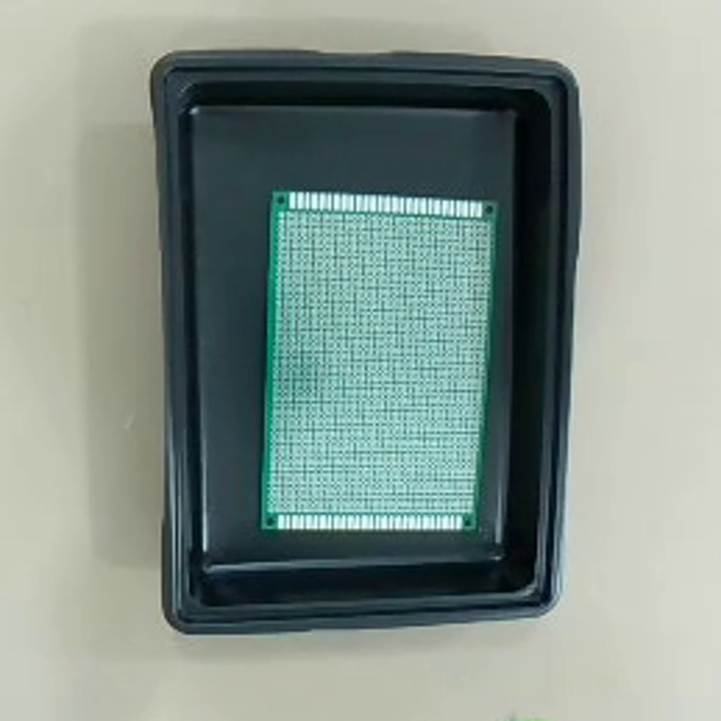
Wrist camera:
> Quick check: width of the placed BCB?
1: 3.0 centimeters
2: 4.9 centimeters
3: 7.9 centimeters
3
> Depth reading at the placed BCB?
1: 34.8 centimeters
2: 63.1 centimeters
1
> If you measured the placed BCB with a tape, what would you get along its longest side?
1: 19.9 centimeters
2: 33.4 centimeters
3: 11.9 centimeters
3
